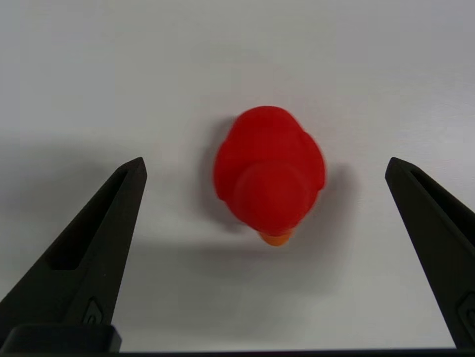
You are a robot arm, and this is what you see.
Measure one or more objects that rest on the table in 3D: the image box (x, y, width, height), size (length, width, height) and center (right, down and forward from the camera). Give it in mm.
1. red rubber duck: [213, 106, 113, 140]; [43, 42, 40]; [13, -4, 130] mm

